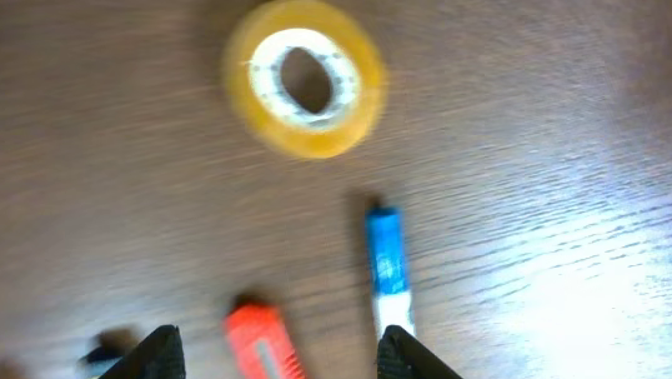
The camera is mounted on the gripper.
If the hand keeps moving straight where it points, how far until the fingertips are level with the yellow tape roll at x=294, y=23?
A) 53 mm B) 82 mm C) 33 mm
B)
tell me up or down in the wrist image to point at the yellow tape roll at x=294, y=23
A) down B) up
B)
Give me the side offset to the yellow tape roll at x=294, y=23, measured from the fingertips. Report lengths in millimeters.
right 4 mm
